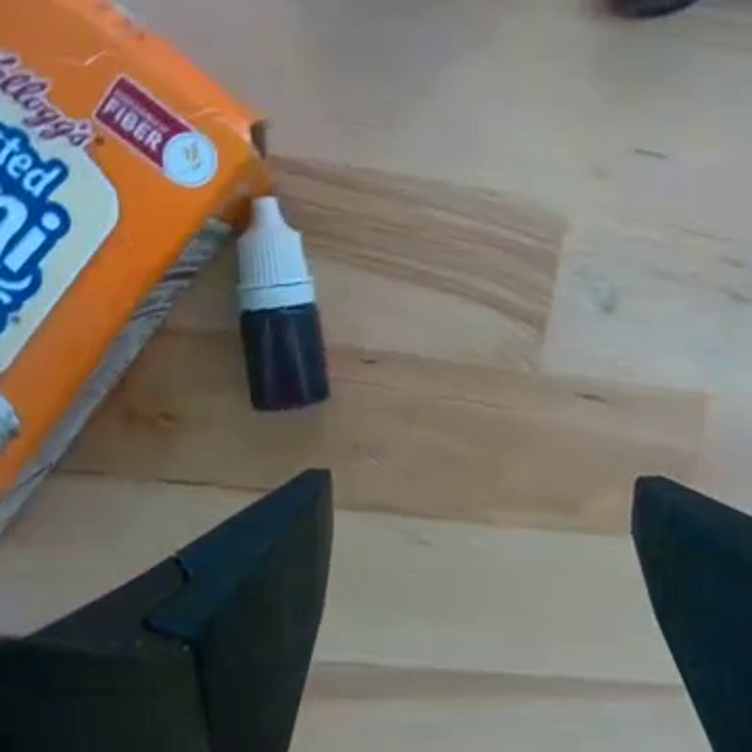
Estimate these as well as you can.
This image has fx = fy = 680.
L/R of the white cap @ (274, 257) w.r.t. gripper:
Left
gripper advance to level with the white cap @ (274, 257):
0.054m
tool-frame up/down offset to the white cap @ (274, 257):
Up by 0.030m
